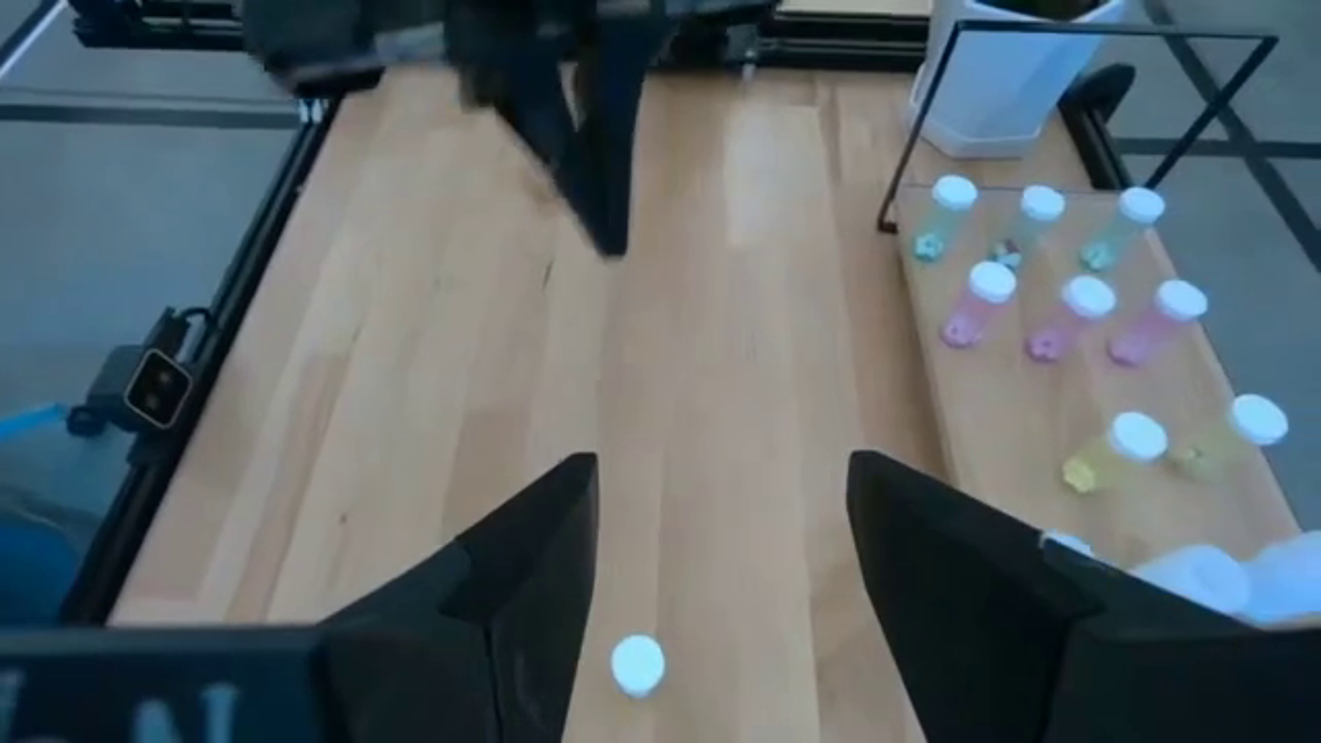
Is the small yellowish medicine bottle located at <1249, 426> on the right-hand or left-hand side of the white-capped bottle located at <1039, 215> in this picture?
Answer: right
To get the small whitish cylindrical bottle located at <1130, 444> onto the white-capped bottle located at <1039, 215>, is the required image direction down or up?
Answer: up
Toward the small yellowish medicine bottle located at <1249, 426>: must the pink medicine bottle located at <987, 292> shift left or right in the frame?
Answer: right
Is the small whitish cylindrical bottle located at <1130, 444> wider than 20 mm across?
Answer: yes
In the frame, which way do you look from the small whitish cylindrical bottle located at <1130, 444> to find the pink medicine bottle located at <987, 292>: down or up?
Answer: up
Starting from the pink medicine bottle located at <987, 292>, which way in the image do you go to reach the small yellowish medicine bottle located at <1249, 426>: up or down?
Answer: down
